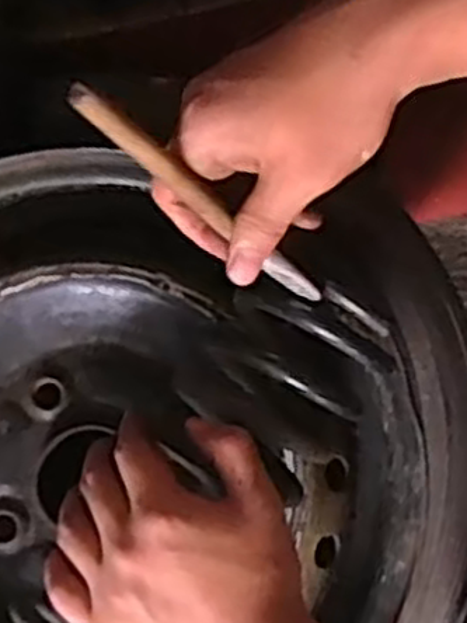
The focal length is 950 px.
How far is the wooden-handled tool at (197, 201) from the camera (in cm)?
40.4
